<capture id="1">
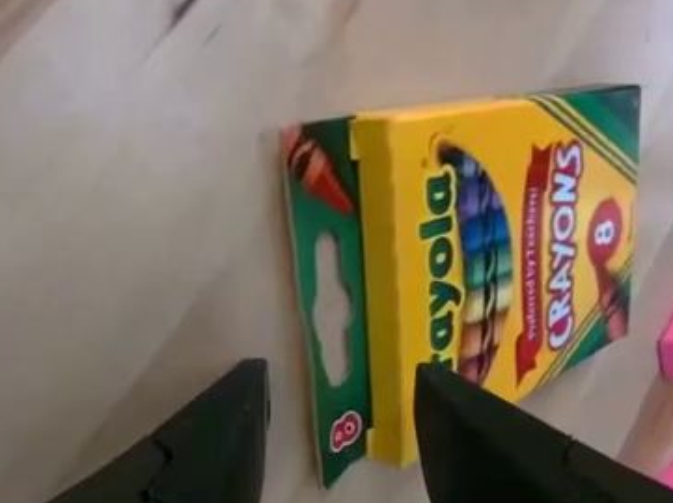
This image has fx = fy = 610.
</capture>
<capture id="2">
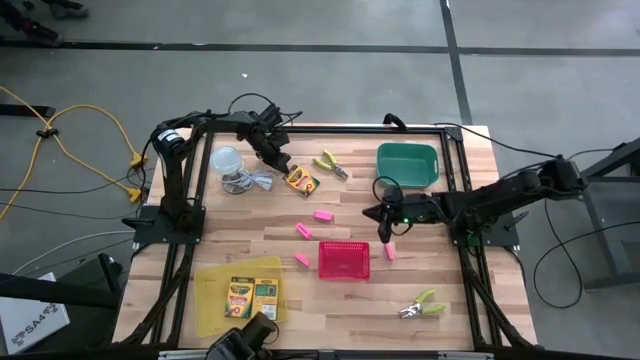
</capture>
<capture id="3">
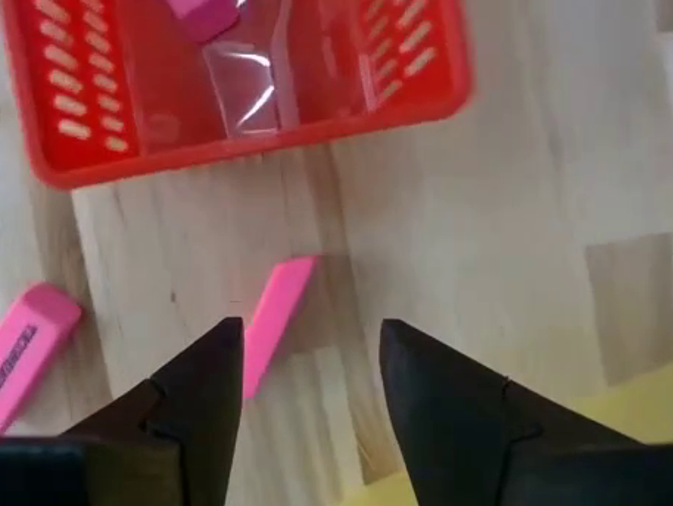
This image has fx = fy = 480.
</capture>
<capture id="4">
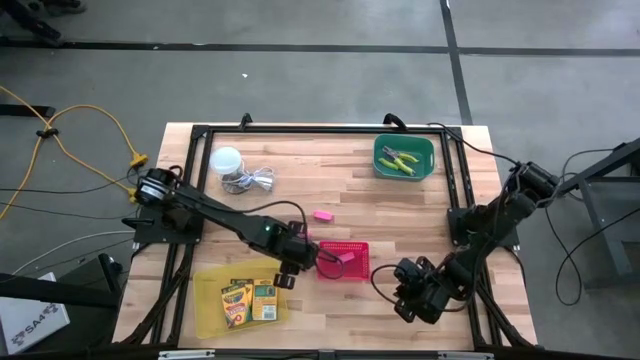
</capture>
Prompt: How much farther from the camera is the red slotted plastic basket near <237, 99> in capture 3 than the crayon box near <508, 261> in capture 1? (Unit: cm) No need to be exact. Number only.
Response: 5

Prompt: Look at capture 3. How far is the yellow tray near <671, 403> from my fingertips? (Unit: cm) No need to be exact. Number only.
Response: 15

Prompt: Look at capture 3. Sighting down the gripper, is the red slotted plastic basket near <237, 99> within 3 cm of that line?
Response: Nope.

